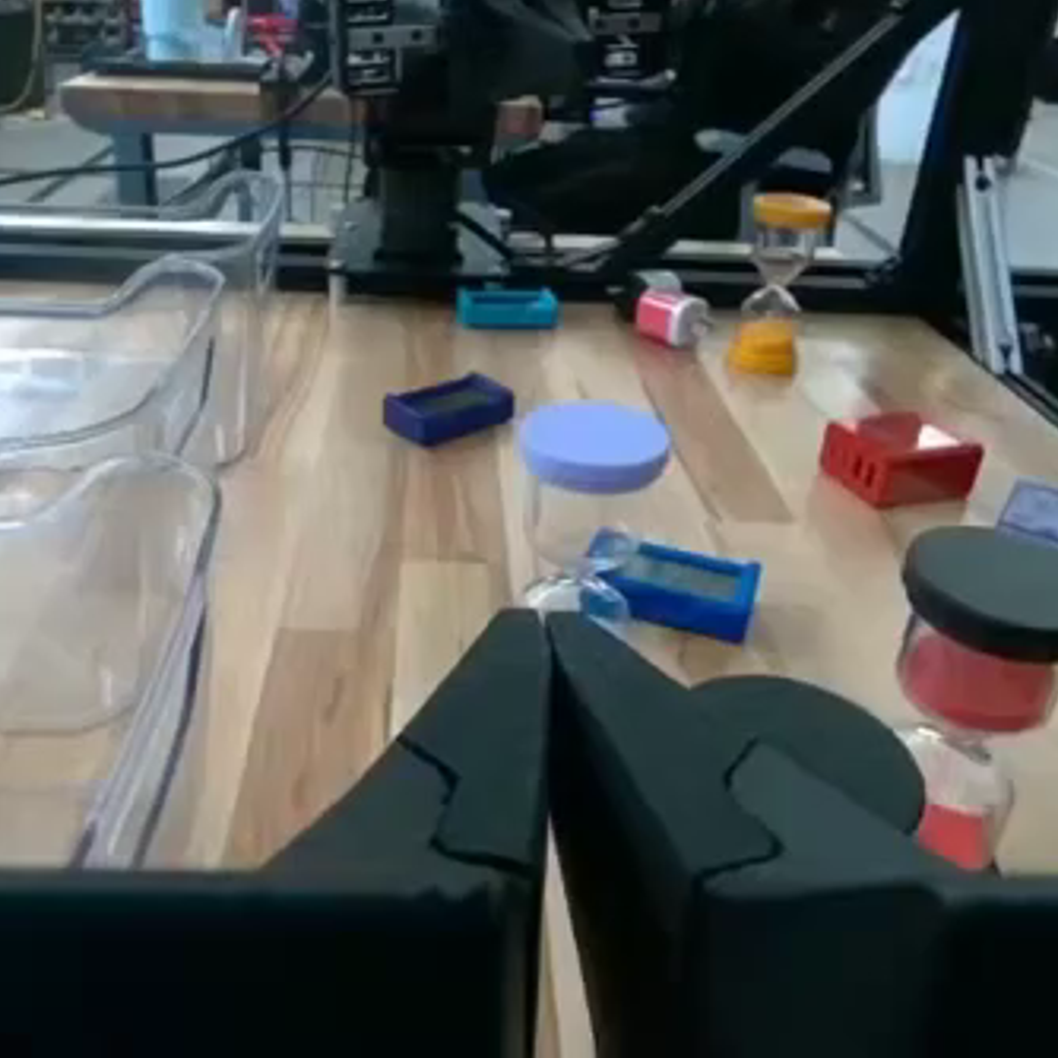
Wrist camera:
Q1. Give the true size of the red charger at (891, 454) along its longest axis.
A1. 70 mm

